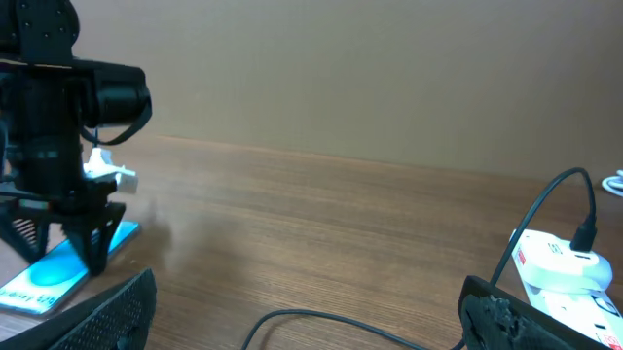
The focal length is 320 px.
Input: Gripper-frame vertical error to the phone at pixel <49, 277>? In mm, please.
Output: down 162 mm
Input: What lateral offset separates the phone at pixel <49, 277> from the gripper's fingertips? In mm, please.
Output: left 271 mm
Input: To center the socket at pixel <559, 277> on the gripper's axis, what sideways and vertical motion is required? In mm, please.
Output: right 227 mm, down 133 mm
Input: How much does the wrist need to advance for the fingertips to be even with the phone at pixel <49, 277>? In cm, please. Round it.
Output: 18 cm
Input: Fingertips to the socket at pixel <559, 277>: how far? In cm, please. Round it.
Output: 30 cm
